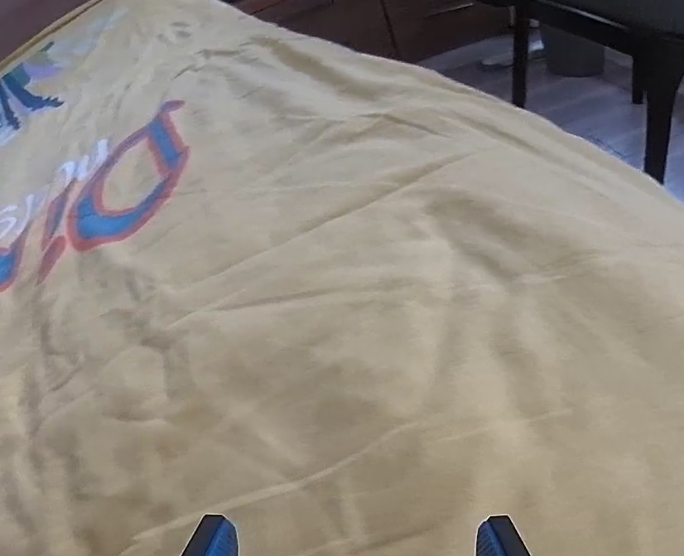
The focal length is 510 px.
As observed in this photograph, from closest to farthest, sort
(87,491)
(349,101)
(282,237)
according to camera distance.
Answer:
(87,491)
(282,237)
(349,101)

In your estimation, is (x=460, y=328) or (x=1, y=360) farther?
(x=1, y=360)

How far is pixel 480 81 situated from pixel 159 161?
50.24 inches

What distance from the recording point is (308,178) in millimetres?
341

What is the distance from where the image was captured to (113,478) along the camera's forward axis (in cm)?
22.0

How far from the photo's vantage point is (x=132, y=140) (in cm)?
52.1

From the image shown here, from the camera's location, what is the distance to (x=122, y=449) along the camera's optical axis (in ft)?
0.748

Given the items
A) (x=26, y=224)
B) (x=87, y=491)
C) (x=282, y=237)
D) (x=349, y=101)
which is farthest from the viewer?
(x=26, y=224)

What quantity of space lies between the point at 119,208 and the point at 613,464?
0.401 metres

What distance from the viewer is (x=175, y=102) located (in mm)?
564

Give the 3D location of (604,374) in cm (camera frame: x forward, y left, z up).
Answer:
(18.3, -10.5, -3.4)

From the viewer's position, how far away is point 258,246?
11.86 inches

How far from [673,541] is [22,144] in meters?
1.006

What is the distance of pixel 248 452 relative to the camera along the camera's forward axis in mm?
207

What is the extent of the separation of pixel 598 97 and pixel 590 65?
0.166 m

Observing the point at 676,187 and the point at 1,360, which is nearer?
the point at 1,360

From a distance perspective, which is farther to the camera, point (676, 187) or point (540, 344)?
point (676, 187)

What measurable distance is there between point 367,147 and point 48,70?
1.179 metres

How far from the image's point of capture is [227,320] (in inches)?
10.36

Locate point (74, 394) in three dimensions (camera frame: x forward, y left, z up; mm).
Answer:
(264, 157, -60)

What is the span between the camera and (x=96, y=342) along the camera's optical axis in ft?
0.941

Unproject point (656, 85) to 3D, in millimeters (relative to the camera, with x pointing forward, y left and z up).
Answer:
(639, -464, 322)

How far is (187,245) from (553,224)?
22.2 cm
